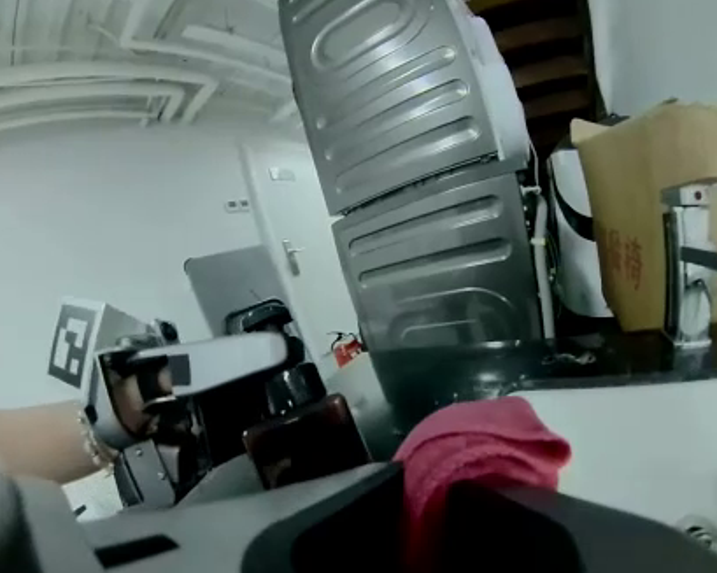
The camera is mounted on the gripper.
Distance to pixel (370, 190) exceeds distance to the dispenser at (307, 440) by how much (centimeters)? Depth difference is 53.6 centimetres.
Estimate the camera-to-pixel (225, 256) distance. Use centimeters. That's 180.5 centimetres.
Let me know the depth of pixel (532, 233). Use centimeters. Close to 49.1 centimetres.
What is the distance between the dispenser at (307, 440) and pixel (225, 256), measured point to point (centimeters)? Around 190.8 centimetres, point to point.
